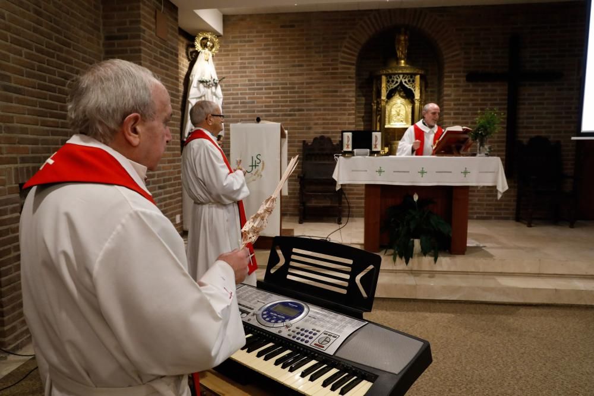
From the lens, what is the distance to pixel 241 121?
6.97 meters

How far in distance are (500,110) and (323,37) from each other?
3148 millimetres

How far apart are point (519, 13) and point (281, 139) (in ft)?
15.2

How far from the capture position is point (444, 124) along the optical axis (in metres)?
6.67

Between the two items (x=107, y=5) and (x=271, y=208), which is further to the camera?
(x=107, y=5)

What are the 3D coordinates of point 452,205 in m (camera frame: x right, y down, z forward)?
(1.71, 0.08, 4.41)

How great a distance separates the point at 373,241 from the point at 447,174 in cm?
106

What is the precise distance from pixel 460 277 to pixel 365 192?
51.8 inches

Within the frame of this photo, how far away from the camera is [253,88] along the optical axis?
691 cm

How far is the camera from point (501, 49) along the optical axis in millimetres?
6465

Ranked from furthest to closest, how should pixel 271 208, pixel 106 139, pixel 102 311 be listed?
pixel 271 208 > pixel 106 139 > pixel 102 311

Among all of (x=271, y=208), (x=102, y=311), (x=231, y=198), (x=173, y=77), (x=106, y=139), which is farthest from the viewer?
(x=173, y=77)

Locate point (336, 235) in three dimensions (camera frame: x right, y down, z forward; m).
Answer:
(0.53, 0.50, 5.38)

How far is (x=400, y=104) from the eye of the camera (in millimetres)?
6648

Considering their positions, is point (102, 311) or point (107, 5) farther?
point (107, 5)

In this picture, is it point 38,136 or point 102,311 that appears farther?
point 38,136

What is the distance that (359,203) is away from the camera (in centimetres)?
693

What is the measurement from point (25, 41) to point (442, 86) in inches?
230

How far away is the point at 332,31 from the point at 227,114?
226cm

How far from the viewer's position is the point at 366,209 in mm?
4469

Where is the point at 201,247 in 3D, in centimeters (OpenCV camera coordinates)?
(-78, 40, 326)

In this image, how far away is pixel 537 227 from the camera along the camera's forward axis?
5.91 meters

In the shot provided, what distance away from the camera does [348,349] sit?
1.07 metres
